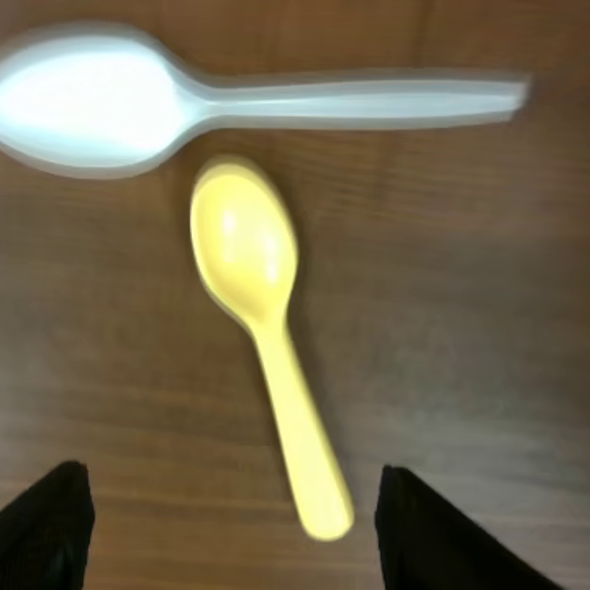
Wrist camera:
**A stop to keep the translucent white handle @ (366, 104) from being dragged toward the gripper should go on which side of the translucent white handle, left or right, in the camera's view?**
Left.

**To place a caption next to the translucent white handle inside the gap between the translucent white handle and the gripper, should it sit to the left or right of the translucent white handle?**
Left.

